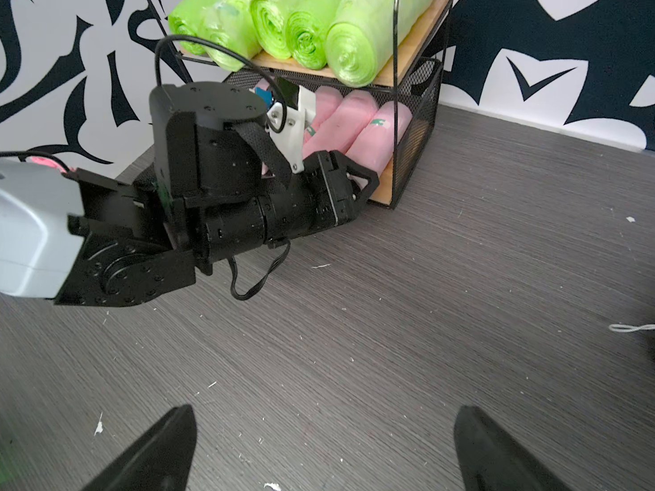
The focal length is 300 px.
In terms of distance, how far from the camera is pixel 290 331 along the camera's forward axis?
341 millimetres

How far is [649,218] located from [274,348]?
44.3 centimetres

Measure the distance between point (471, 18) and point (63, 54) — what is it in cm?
61.9

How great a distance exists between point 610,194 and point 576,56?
0.170 m

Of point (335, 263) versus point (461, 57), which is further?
point (461, 57)

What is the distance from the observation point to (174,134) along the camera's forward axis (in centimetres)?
17.6

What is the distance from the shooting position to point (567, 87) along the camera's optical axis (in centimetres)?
40.9

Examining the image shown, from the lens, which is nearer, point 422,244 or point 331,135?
point 422,244

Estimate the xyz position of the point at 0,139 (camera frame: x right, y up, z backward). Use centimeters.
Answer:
(-49.4, 14.9, -45.8)

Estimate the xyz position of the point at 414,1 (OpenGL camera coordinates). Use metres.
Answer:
(0.078, 0.205, -0.273)

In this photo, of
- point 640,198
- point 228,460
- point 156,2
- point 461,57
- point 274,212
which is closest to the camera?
point 274,212

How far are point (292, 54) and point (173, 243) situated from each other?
0.632ft

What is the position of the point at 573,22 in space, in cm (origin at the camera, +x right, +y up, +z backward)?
(29.8, 25.2, -36.4)

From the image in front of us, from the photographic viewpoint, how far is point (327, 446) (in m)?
0.277

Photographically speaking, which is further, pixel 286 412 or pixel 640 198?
pixel 640 198

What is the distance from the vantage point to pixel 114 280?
190mm

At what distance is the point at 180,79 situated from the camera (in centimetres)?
62.9

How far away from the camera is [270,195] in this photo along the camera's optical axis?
240 mm

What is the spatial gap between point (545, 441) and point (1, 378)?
61.4cm

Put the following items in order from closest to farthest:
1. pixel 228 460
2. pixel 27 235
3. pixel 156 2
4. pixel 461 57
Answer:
pixel 27 235 → pixel 228 460 → pixel 461 57 → pixel 156 2

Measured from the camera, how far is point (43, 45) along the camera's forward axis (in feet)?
1.500

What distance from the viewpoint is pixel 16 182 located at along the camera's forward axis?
0.533 feet

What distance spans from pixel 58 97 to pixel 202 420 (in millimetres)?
532
